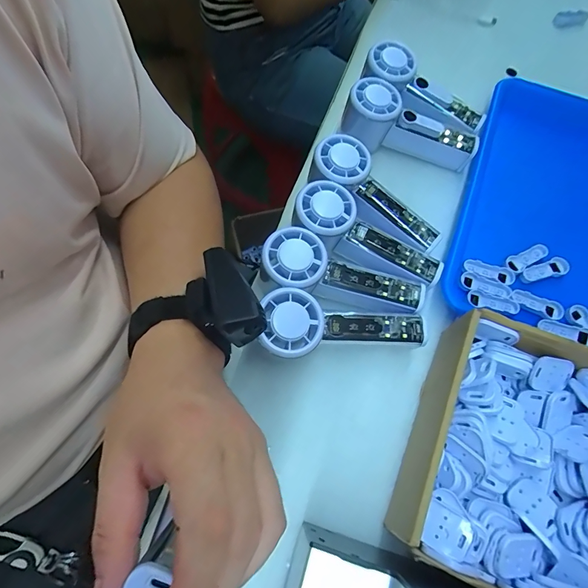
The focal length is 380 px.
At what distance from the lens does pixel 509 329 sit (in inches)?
12.25

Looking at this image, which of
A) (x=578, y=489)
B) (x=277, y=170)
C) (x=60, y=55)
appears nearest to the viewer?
(x=60, y=55)

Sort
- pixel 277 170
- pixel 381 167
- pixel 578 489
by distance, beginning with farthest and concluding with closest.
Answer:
pixel 277 170 → pixel 381 167 → pixel 578 489

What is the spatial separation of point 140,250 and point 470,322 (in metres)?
0.278

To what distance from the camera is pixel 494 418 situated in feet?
0.998

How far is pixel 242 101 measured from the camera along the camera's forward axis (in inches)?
30.33

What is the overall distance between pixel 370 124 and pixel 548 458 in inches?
13.90

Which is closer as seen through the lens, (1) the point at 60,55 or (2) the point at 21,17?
(2) the point at 21,17

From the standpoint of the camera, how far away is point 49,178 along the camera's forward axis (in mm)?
218

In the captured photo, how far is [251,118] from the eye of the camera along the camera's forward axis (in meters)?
0.796

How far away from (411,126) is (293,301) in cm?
25.0

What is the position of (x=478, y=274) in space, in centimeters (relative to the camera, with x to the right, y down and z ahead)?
(19.0, -2.0, 38.8)

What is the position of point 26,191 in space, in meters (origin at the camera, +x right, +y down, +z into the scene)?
(-0.148, -0.057, 0.207)

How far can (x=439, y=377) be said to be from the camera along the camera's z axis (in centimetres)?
32.8

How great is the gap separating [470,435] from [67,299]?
1.029ft

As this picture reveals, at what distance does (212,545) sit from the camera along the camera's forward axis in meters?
0.143

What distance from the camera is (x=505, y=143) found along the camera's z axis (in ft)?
1.960

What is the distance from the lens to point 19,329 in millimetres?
240

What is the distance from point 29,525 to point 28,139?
33.4 centimetres

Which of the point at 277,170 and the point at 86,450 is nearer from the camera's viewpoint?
the point at 86,450

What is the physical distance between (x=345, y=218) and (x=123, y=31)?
0.710 feet

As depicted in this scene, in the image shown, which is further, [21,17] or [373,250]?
[373,250]

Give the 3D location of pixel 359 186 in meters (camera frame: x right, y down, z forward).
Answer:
(0.065, -0.107, 0.373)
